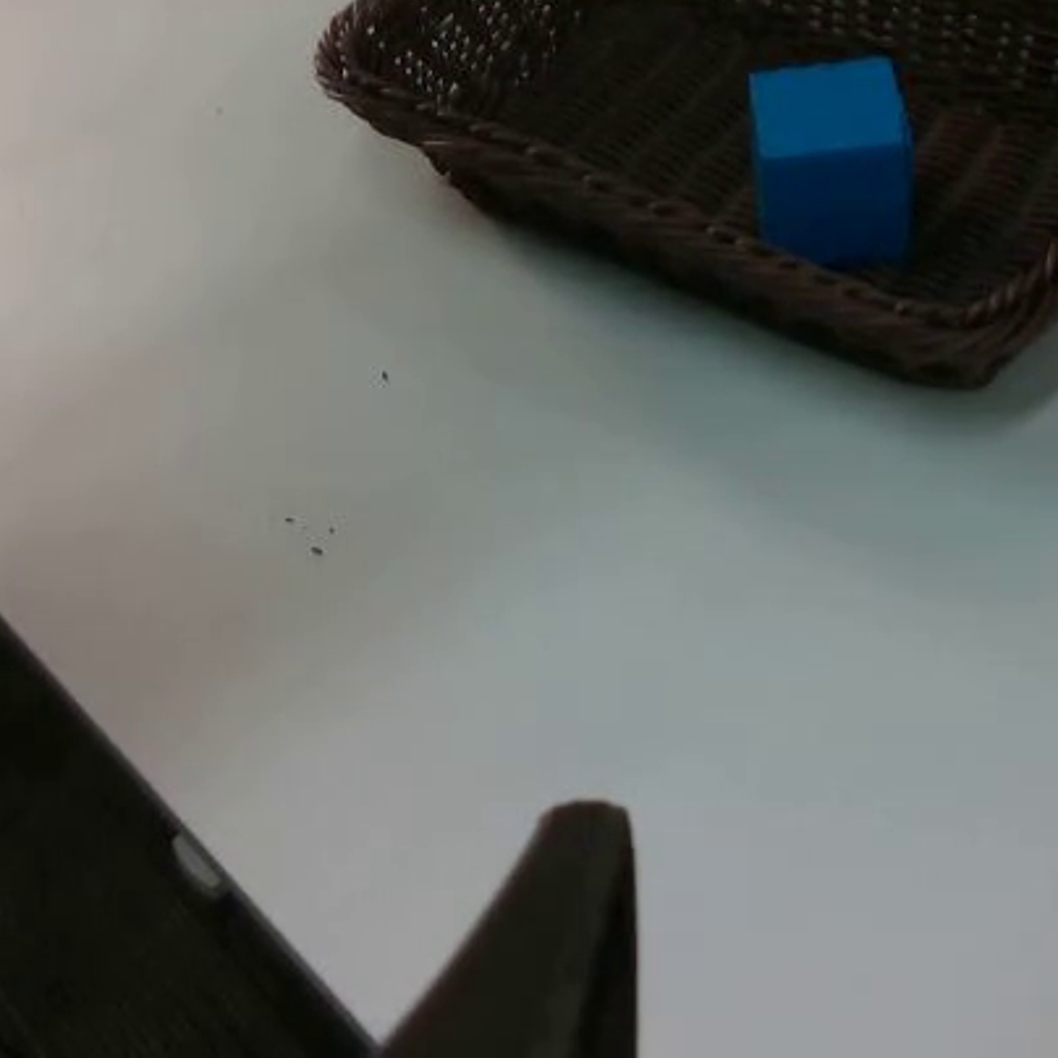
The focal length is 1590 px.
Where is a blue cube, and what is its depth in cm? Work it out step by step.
Location: (836, 147)
Endpoints: (758, 171), (912, 157)
Span in pixels = √((912 - 758)² + (171 - 157)²) = 155 px
Physical span ≈ 5.1 cm
Depth = focal length × physical span / span in pixels = 1590 × 5.1 / 155 = 52.3 cm
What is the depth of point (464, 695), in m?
0.468
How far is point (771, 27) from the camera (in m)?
0.653
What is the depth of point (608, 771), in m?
0.448
